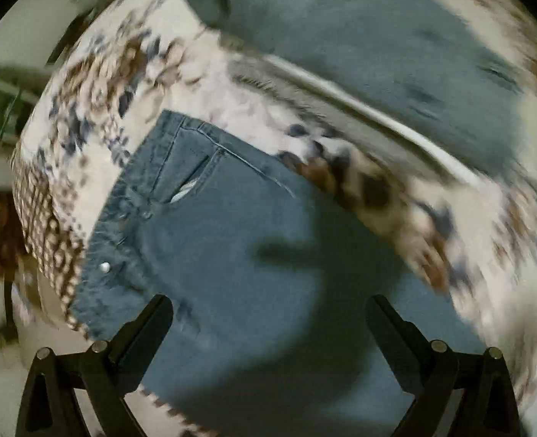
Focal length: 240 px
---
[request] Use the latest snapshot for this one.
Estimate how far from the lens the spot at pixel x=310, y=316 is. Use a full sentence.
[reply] The distance between the lens and the spot at pixel x=310, y=316 is 214mm.
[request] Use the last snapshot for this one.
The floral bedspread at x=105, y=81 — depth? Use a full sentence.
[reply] From the lens, the floral bedspread at x=105, y=81 is about 255mm away.
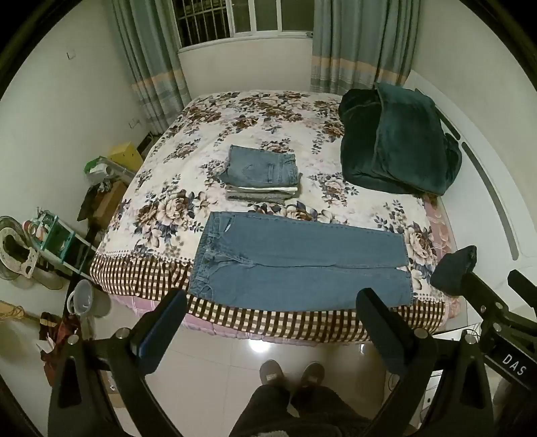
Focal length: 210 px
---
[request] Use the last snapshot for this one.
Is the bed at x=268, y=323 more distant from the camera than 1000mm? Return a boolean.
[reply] False
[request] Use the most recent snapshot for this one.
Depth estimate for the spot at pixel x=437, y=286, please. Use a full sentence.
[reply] Looking through the camera, the spot at pixel x=437, y=286 is about 641mm away.
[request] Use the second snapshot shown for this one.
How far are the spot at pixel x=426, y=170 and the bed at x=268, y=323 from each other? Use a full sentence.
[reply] The actual distance between the spot at pixel x=426, y=170 and the bed at x=268, y=323 is close to 953mm.
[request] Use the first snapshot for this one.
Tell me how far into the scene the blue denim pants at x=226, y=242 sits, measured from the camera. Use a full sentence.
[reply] From where the picture was taken, the blue denim pants at x=226, y=242 are about 221mm away.
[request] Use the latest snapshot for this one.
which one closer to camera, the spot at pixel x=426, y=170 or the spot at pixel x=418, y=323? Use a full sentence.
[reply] When the spot at pixel x=426, y=170 and the spot at pixel x=418, y=323 are compared by distance to the camera, the closer is the spot at pixel x=418, y=323.
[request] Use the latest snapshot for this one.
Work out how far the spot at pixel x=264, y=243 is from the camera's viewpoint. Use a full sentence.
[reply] Along the camera's viewing axis, the spot at pixel x=264, y=243 is 790mm out.
